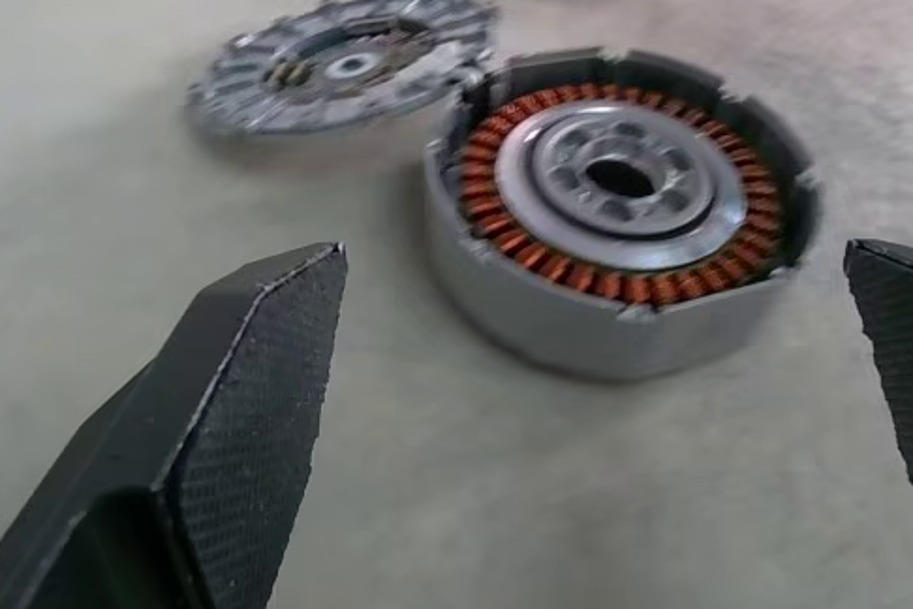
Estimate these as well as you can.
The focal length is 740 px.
Teleop here, how wide is the grey drum-shaped motor housing seen at (x=583, y=335) so I can set the jaws?

2.9 inches

Where along the depth axis is the grey drum-shaped motor housing seen at (x=583, y=335), counting from the camera?

4.9 inches

